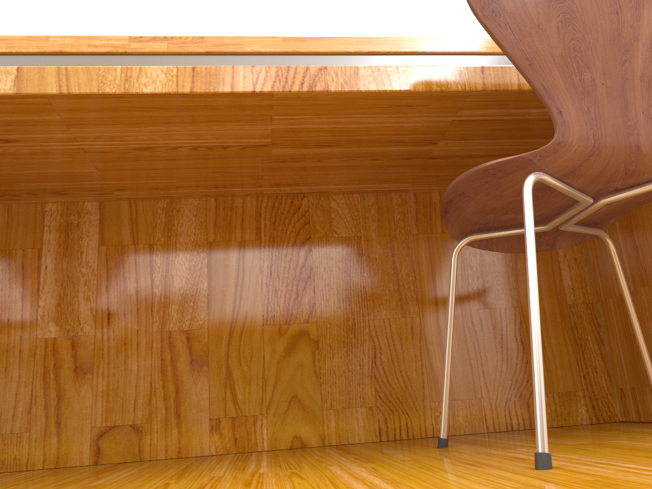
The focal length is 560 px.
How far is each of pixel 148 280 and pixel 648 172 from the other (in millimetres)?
965

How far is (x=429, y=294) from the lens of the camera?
1288 mm

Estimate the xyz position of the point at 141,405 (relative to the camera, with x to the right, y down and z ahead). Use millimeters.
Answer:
(-380, 330, 1159)

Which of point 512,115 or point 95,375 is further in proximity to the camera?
point 95,375

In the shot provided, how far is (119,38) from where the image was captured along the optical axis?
56.5 inches

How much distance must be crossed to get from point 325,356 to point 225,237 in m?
0.35

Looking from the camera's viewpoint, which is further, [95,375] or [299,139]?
[95,375]

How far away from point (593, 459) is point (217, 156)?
798mm

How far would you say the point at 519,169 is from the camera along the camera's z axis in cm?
77

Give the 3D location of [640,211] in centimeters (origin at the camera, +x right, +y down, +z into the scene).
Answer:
(64, -7, 115)

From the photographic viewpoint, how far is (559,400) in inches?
49.2

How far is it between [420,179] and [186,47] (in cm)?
69

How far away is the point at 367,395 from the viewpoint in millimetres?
1211

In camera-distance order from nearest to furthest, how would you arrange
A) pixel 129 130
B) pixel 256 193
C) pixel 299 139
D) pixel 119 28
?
pixel 129 130 → pixel 299 139 → pixel 256 193 → pixel 119 28

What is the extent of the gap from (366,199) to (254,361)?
1.49ft

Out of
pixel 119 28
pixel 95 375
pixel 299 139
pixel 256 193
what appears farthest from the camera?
pixel 119 28

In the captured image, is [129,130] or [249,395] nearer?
[129,130]

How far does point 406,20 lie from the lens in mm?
4672

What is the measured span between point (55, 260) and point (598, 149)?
107 centimetres

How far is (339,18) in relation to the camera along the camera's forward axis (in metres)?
4.68

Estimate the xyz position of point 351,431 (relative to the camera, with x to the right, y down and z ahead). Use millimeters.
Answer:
(54, 393, 1187)

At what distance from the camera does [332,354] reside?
4.02 feet

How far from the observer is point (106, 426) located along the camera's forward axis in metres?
1.14
